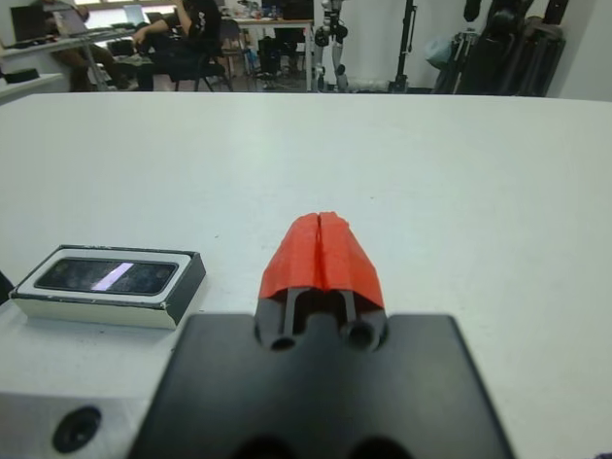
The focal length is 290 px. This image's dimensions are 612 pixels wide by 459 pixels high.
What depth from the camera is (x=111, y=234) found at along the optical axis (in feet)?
0.835

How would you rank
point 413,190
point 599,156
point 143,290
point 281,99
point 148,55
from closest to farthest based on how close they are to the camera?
1. point 143,290
2. point 413,190
3. point 599,156
4. point 281,99
5. point 148,55

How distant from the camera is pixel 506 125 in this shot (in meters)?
0.429

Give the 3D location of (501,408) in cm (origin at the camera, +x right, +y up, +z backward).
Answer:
(9.1, -8.3, -12.5)

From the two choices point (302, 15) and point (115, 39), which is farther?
point (302, 15)

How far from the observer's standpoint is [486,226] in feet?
0.777

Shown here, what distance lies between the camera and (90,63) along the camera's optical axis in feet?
8.475

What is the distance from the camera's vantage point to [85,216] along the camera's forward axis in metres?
0.281

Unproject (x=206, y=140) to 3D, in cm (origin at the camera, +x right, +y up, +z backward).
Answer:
(-14.2, 12.7, -42.9)

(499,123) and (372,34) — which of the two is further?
(372,34)

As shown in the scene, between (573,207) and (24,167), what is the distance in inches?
24.53

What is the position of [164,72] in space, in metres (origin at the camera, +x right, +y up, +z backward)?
(-1.113, 1.235, -2.401)

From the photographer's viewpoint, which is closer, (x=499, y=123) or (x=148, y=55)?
(x=499, y=123)

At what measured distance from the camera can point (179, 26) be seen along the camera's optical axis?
2.321 m

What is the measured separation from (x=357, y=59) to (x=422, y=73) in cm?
65.1

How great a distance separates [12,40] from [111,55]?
0.769 metres

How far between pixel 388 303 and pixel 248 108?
500 millimetres

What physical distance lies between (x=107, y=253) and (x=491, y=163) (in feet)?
1.256

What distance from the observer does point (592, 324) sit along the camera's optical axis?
0.514 ft

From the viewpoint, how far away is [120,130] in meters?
0.485

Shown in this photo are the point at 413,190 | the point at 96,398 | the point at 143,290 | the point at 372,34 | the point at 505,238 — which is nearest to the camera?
the point at 96,398

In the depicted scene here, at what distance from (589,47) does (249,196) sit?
2.646m

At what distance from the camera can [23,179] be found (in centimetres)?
35.6
